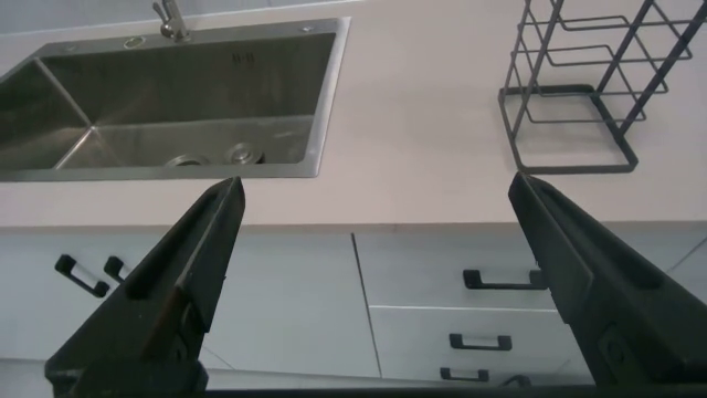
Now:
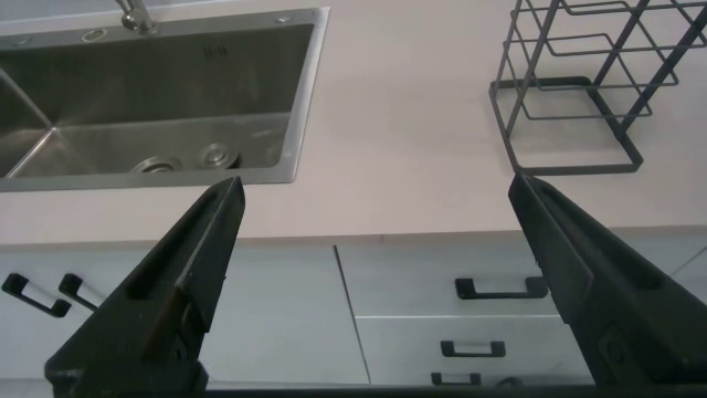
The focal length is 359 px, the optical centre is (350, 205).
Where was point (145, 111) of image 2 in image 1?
[176, 112]
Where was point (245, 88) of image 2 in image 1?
[269, 92]
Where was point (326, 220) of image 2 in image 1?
[346, 210]
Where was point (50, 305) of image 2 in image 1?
[93, 286]
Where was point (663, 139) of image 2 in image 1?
[658, 142]
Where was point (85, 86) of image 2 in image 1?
[123, 89]
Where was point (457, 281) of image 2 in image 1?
[465, 272]
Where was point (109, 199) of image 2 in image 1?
[153, 189]
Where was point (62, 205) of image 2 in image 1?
[112, 193]
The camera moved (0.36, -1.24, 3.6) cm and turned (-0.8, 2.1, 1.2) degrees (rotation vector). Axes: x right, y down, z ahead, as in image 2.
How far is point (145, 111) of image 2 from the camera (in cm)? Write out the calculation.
Match in image 1: (176, 112)
Lens distortion: small
Without the rotation = (176, 112) rotated by (0.8, -2.1, -1.2) degrees = (157, 109)
Disparity in x = 157 - 145 = 12 px
Pixels from centre = 157 - 350 = -193 px
Depth = (focal length × move right - pixels from centre × move ahead) / disparity = (359 × 0.36 - (-193) × 3.6) / 12 = (129.24 - (-694.8)) / 12 = 824.04 / 12 = 68.7 cm
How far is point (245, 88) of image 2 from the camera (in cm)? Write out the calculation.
Match in image 1: (269, 92)
Lens distortion: small
Without the rotation = (269, 92) rotated by (0.8, -2.1, -1.2) degrees = (252, 87)
Disparity in x = 252 - 245 = 7 px, too small to triangulate
Depth by eye ≈ 65.0 cm
